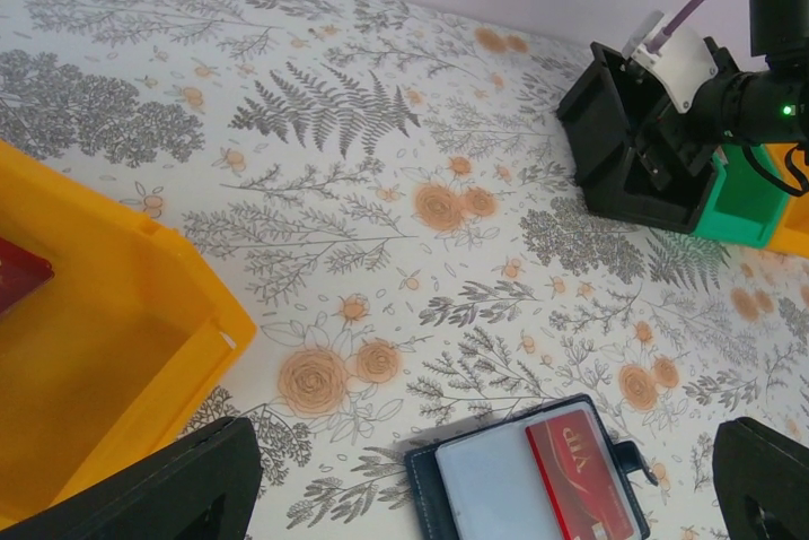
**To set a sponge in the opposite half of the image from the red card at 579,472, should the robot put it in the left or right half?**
left

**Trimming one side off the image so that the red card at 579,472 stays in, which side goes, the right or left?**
left

